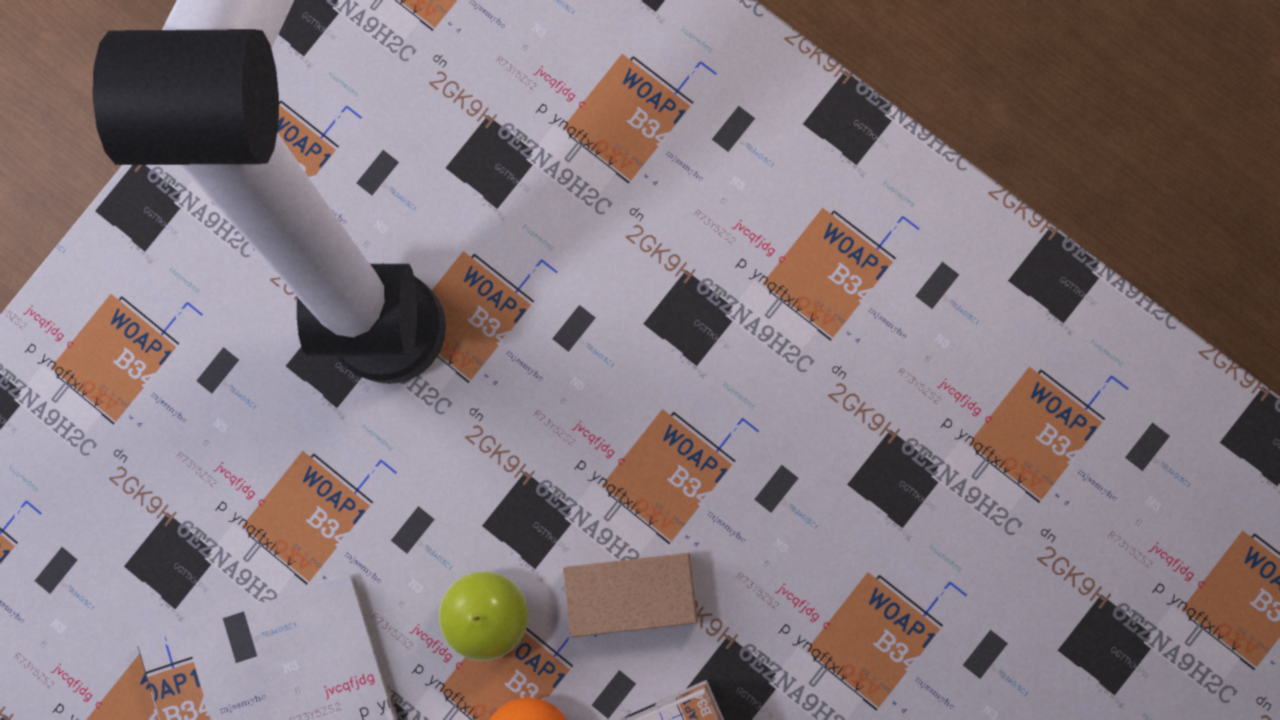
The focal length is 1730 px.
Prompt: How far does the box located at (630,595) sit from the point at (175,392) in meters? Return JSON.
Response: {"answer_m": 0.36}

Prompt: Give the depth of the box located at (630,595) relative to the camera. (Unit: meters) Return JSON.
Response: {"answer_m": 1.17}

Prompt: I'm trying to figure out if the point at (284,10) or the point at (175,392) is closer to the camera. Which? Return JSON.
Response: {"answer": "point at (284,10)"}

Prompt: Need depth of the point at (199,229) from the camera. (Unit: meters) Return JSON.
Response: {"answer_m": 1.24}

